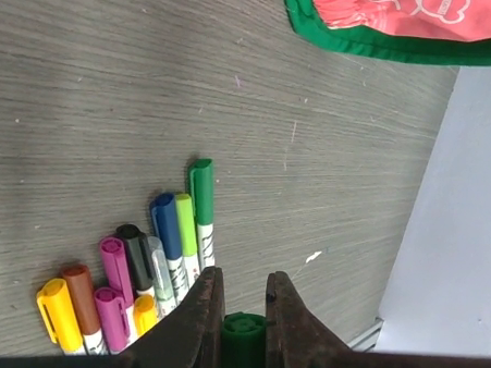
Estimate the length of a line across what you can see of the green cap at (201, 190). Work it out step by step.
True size ~ 4.1 cm
Edge pixels: (200, 159), (204, 224)
Size in pixels = sqrt((204 - 200)**2 + (224 - 159)**2) = 65 px
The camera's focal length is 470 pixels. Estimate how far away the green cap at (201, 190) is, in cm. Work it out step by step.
Depth = focal length * true size / size in pixels = 470 * 4.1 / 65 = 29.6 cm
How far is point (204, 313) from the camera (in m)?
0.101
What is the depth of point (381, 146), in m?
0.503
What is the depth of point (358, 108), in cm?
42.8
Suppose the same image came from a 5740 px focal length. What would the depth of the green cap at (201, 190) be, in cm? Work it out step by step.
Depth = focal length * true size / size in pixels = 5740 * 4.1 / 65 = 362.1 cm
